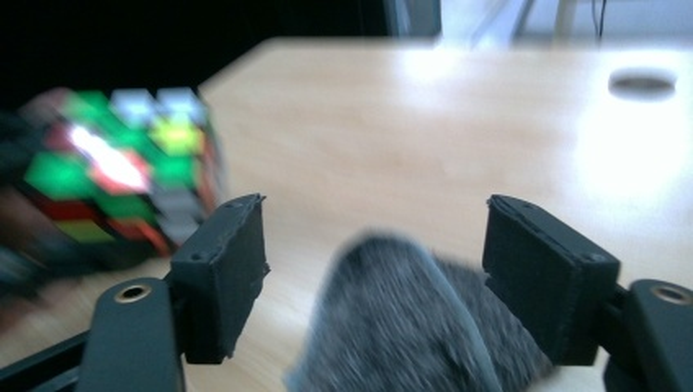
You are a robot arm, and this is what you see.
Straight-line distance, the cloth located at column 409, row 325 to the spot at pixel column 46, row 147? I need it in centimetres.
around 20.1 cm
Which sits further from the lens, the cloth located at column 409, row 325 or the spot at pixel column 348, row 92?
the spot at pixel column 348, row 92
Depth estimate for the spot at pixel column 178, row 271, please. I need it in centimetres.
around 6.7 cm
Estimate the camera's range to the spot at pixel column 577, row 361. I need it in centimetres.
around 7.2 cm
Estimate the distance that separates the spot at pixel column 666, row 250 and the spot at pixel column 226, row 260. I need it in centimetres.
around 26.1 cm
Tell me the distance from the camera to the spot at pixel column 46, row 147. I need it in centimetres.
around 17.5 cm
